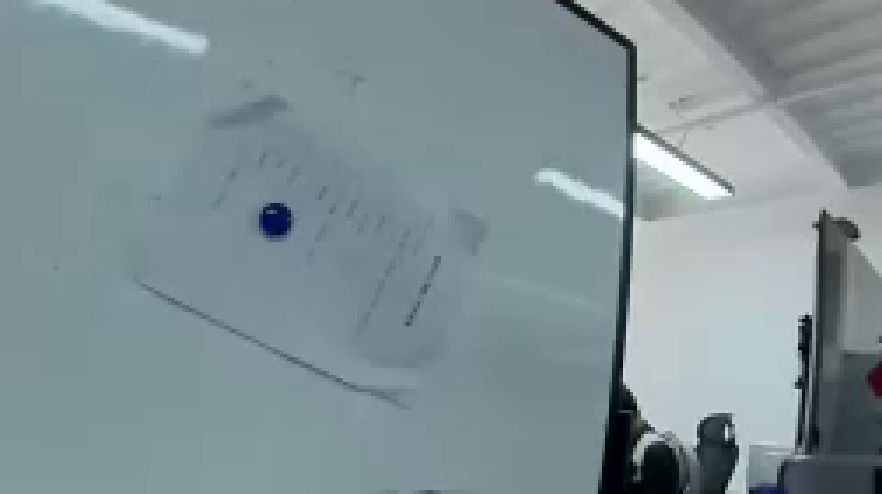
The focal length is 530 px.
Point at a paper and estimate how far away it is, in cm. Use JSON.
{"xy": [288, 243], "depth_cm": 48.4}
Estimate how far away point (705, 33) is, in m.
1.817
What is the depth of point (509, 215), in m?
0.610
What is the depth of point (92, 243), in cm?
40.4
